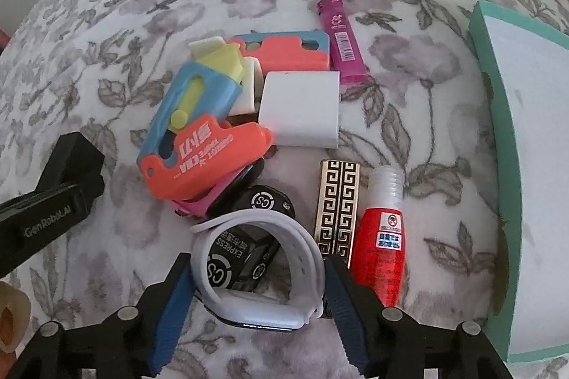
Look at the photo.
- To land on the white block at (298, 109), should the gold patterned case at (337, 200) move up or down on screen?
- up
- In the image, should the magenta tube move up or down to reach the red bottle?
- down
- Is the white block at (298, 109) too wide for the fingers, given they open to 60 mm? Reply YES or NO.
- NO
